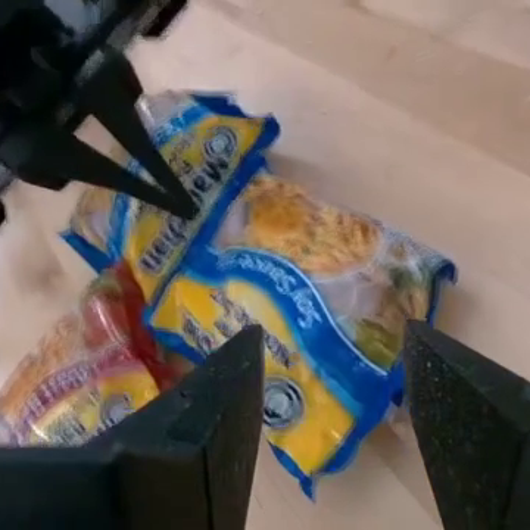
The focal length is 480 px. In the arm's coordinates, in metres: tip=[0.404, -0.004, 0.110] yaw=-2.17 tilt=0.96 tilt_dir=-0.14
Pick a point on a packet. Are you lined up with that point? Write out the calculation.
Packet: pixel (304, 318)
Going straight down, the gripper lands at: (463, 416)
Error right in the image: about -0.051 m
Error up in the image: about 0.040 m
Image right, in the arm's axes = (cos(yaw), sin(yaw)) = (cos(-2.17), sin(-2.17)) = (-0.564, -0.826)
Image up, in the arm's axes = (-sin(yaw), cos(yaw)) = (0.826, -0.564)
Move = error right * image right + error up * image up = -0.051 * (-0.564, -0.826) + 0.040 * (0.826, -0.564) = (0.062, 0.020) m
New position = tip + move = (0.404, -0.004) + (0.062, 0.020) = (0.466, 0.016) m
Distance to move = sqrt(0.062^2 + 0.020^2) = 0.065 m
Lined up (within 0.02 m)? 0.065 >= 0.02, so no
